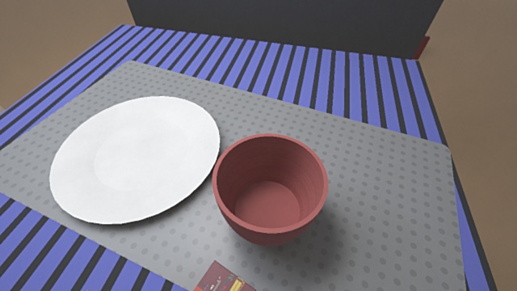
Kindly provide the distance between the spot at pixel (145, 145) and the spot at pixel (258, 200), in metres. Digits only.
0.203

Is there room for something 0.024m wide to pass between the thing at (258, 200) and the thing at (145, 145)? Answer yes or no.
yes

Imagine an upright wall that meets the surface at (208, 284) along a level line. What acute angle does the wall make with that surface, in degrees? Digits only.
90

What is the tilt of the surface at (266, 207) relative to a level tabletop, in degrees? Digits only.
0

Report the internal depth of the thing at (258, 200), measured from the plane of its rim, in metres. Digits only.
0.079

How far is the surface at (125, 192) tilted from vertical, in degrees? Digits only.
74

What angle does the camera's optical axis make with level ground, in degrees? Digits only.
50

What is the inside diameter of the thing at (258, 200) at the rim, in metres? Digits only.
0.111

